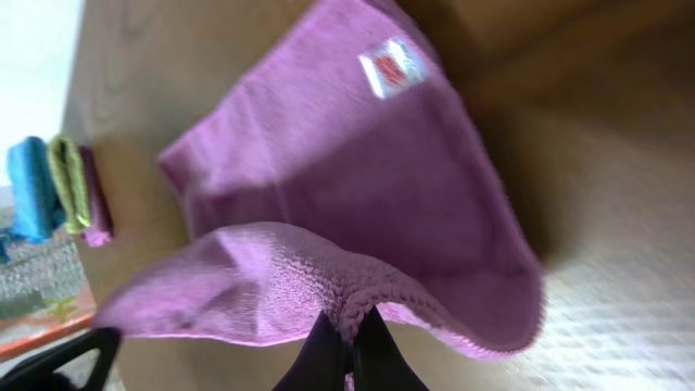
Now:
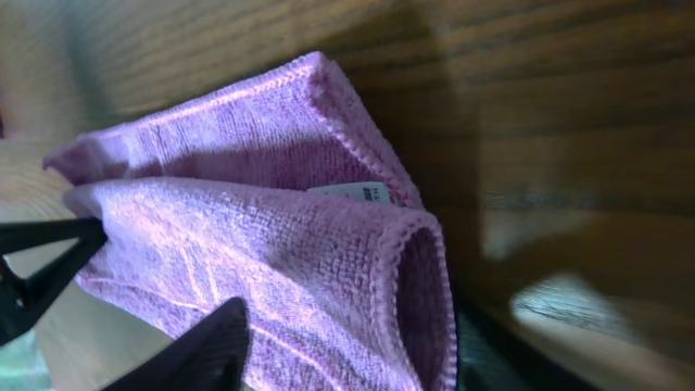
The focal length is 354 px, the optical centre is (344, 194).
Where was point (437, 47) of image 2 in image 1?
out of view
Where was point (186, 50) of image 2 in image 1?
[235, 74]
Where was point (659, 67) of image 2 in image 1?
out of view
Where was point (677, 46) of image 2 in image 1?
out of view
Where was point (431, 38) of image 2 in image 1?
out of view
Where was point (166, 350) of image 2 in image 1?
on the gripper
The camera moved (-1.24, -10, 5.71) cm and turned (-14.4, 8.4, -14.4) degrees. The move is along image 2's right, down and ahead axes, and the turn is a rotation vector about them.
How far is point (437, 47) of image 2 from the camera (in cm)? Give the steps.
In image 1: out of view, so can't triangulate
Estimated depth ≈ 8.2 cm
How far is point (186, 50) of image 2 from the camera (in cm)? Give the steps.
In image 1: (235, 74)
Lens distortion: small
Corrected for the turn = (235, 74) rotated by (14.4, -8.4, 14.4) degrees = (208, -85)
Parallax in y = -85 − 50 = -135 px
Pixels from centre = -85 − 194 = -279 px
Depth = (focal length × move down − pixels from centre × move ahead) / parallax = (354 × (-10) − (-279) × 5.71) / (-135) = (-3540 − (-1593.09)) / (-135) = -1946.91 / (-135) = 14.4 cm
